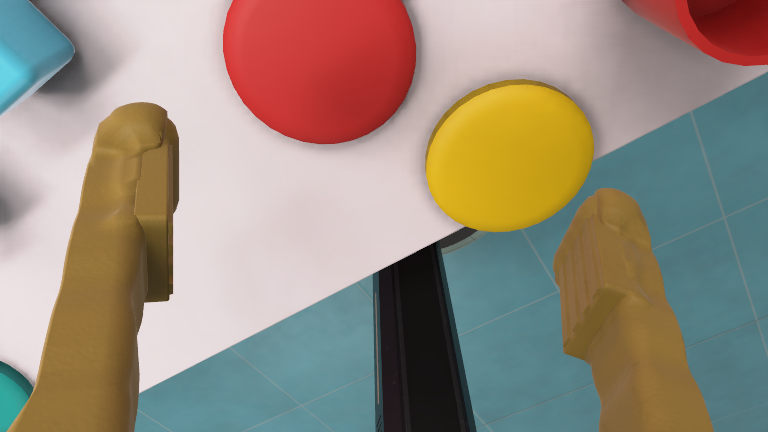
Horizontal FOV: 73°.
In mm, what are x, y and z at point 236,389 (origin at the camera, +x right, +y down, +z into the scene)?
(-468, 551, 1642)

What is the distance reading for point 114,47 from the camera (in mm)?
196

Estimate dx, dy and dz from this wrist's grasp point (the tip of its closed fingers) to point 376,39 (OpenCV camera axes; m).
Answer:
(-0.002, -0.058, 0.052)

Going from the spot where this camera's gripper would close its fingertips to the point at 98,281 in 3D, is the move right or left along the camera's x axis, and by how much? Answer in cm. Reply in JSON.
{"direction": "left", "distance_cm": 4.4}

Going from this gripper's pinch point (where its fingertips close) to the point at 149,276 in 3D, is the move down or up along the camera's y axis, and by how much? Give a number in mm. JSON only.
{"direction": "down", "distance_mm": 17}

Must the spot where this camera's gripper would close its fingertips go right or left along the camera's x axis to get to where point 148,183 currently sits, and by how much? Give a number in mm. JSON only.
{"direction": "left", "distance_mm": 45}

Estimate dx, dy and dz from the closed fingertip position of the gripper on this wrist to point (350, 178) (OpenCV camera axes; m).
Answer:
(-0.015, -0.011, 0.096)

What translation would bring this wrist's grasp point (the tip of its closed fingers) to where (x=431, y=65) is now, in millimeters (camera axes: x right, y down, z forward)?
(19, -53, 68)

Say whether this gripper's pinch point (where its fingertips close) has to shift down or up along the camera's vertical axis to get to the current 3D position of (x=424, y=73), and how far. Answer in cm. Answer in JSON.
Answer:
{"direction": "up", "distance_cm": 5.1}

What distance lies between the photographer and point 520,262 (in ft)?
4.52

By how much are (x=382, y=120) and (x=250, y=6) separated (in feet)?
0.21

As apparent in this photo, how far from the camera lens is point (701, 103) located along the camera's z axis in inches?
8.50

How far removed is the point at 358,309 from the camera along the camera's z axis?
1458mm

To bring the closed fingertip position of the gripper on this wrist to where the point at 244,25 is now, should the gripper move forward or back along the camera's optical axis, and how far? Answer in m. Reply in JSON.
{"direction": "forward", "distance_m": 0.048}

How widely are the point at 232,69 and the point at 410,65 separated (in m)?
0.07

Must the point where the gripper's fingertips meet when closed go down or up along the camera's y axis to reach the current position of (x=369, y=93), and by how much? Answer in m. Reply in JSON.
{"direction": "up", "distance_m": 0.042}

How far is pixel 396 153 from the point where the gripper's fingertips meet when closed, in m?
0.09

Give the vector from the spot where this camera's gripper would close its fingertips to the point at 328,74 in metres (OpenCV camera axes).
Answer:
(-0.021, -0.048, 0.059)

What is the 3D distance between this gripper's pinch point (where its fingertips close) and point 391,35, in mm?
79

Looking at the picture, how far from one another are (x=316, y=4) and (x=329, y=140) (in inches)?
2.08
